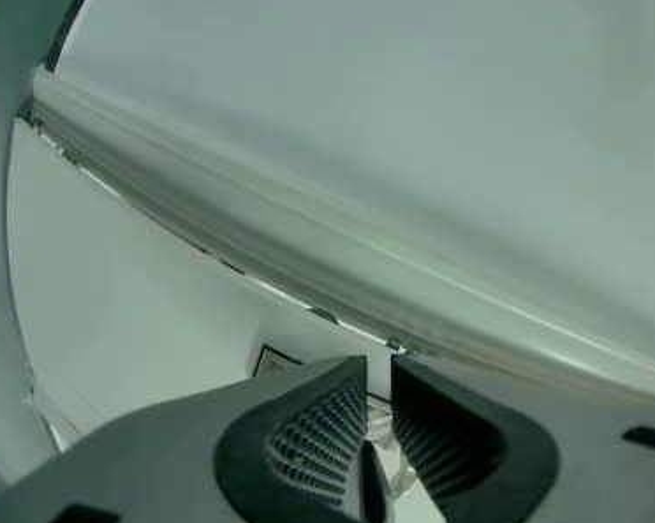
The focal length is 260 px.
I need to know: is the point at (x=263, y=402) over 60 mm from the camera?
Yes.
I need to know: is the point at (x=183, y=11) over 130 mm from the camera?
Yes.
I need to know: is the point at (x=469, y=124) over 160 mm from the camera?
Yes.
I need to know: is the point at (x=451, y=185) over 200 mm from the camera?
Yes.
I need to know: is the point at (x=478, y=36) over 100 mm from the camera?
Yes.
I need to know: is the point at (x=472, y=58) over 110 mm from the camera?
Yes.
